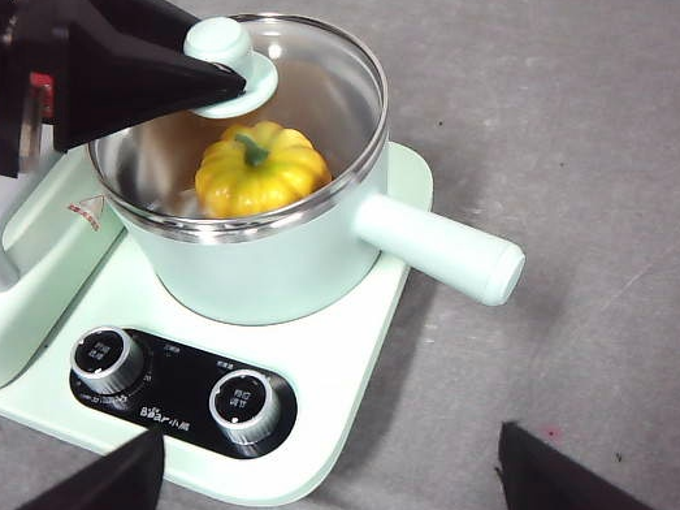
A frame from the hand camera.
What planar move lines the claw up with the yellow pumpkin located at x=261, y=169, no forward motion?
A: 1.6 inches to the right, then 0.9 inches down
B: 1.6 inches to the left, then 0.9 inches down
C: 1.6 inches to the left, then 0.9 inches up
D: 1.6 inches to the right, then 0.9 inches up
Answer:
C
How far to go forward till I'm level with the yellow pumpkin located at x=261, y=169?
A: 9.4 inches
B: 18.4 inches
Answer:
A
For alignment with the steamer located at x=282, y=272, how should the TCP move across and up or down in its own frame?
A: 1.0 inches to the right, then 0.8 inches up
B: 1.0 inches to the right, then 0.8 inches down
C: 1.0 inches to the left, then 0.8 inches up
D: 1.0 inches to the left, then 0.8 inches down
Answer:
D
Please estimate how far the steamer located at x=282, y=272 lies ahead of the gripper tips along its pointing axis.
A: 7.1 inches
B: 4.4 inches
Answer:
A
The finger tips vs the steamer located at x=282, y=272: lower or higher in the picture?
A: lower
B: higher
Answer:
A
